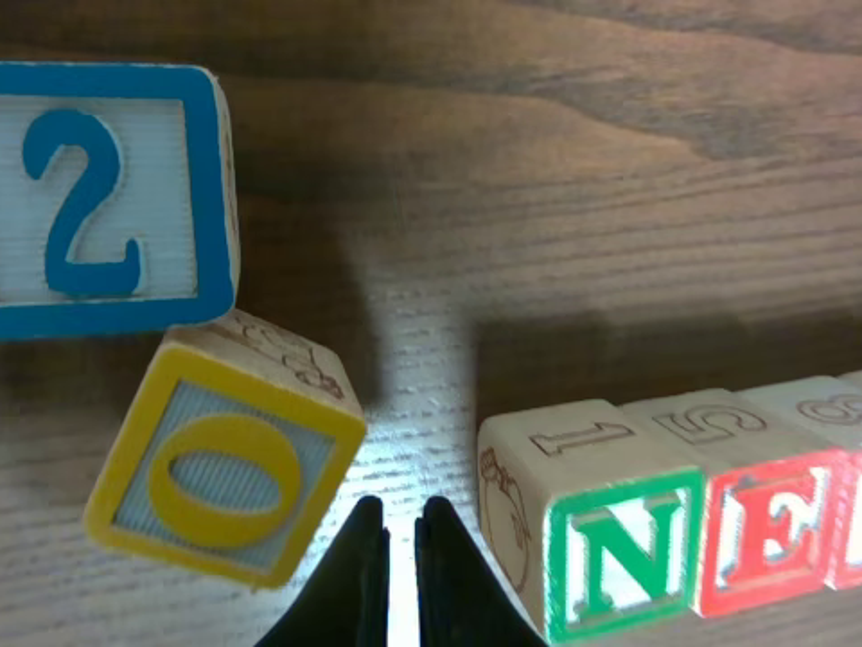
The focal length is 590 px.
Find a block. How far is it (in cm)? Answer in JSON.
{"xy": [243, 428], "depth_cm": 7.7}
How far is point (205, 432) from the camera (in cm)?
7.5
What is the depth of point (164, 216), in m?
0.068
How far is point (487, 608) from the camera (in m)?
0.063
